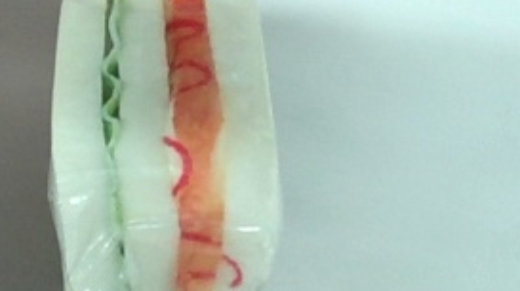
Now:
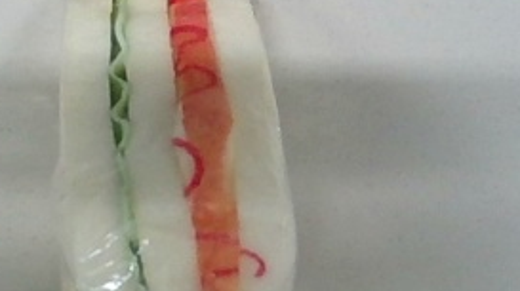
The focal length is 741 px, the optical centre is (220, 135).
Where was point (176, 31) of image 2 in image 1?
moved
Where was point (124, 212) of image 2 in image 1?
moved
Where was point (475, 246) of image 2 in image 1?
out of view
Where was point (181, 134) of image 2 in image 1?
moved
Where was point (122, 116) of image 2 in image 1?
moved
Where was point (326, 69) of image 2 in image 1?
out of view
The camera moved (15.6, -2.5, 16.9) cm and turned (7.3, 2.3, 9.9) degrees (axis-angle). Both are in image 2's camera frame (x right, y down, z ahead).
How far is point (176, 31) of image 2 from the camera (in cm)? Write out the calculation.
Same point in image 1: it moved, so can't triangulate
Depth by eye ≈ 16.5 cm
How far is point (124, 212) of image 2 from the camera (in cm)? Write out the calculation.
Same point in image 1: it moved, so can't triangulate
Depth by eye ≈ 15.2 cm
